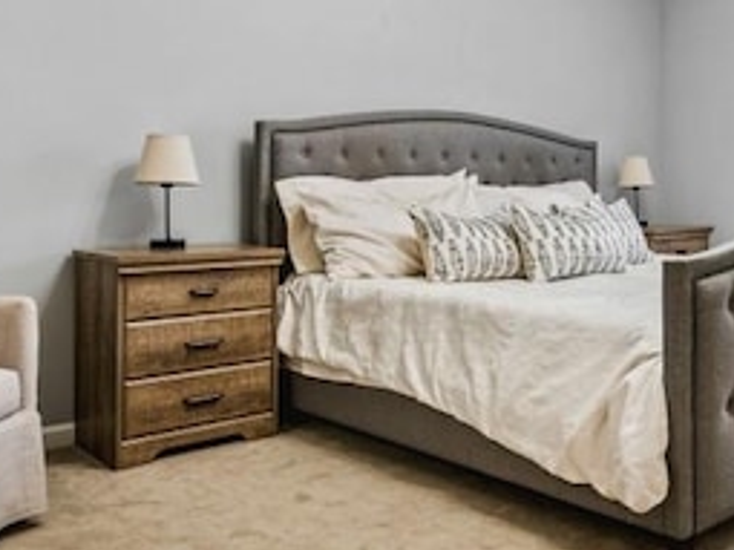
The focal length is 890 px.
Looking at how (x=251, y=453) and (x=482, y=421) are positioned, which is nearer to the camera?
(x=482, y=421)

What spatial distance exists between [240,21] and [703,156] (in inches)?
120

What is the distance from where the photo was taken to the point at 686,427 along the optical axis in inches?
82.5

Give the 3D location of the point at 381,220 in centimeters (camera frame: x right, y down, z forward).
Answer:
(8, -23, 364)

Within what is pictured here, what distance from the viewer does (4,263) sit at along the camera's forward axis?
341 centimetres

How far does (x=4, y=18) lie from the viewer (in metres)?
3.30

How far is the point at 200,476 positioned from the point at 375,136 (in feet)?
5.69

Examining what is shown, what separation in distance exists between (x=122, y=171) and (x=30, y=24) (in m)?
0.62

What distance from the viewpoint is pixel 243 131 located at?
3891 millimetres

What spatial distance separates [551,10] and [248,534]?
3.46 metres

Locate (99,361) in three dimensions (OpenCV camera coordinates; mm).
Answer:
(-890, 278, 3310)

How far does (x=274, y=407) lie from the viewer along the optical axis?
11.7ft

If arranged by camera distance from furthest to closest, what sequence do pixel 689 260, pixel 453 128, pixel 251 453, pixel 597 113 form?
pixel 597 113
pixel 453 128
pixel 251 453
pixel 689 260

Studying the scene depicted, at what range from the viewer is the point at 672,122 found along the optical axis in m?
5.47

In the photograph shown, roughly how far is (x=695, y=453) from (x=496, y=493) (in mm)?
850

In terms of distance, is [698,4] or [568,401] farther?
[698,4]

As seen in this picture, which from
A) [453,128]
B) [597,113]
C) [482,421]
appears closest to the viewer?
[482,421]

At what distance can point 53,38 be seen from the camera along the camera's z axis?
340 centimetres

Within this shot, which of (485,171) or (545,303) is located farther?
(485,171)

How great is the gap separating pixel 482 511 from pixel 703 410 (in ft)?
2.73

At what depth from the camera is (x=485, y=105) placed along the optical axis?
467 cm

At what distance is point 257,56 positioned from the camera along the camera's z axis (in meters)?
3.90

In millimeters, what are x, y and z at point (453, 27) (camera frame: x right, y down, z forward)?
(456, -1286, 4502)
